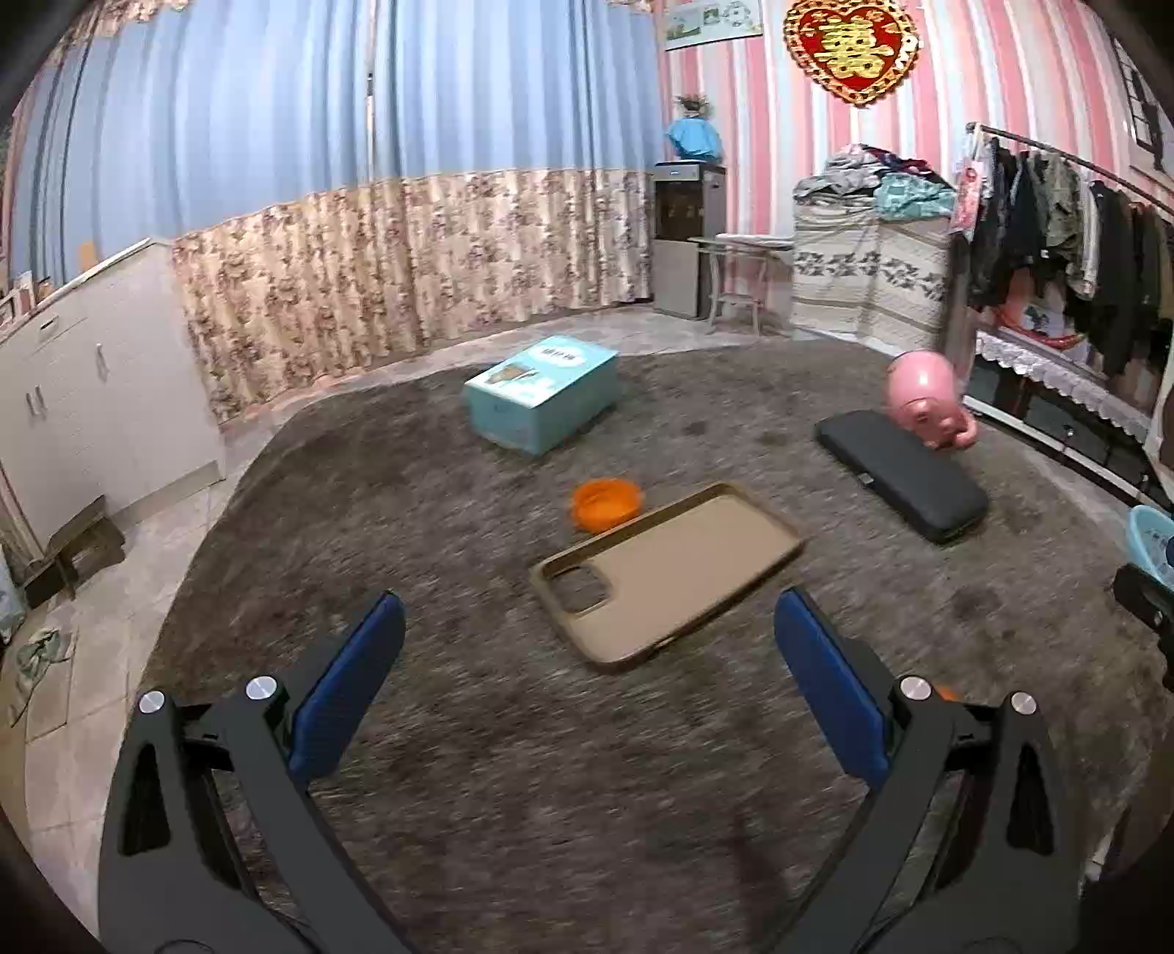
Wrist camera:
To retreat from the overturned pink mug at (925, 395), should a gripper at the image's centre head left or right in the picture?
Left

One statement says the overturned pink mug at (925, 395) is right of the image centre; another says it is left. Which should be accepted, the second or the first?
The first

